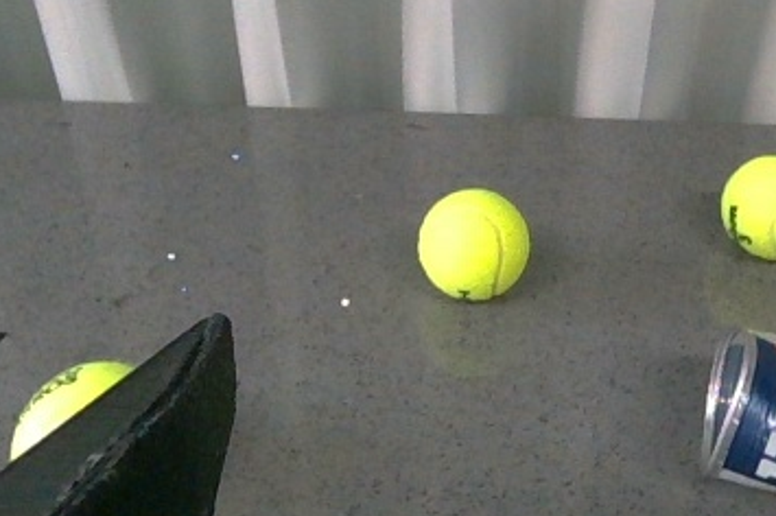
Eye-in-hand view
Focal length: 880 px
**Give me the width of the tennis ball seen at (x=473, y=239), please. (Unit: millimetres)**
65 mm

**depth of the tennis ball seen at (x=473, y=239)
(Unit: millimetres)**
505 mm

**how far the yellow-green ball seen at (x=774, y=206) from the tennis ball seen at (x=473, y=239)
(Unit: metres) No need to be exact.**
0.20 m

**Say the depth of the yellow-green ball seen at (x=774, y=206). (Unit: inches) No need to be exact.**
22 in

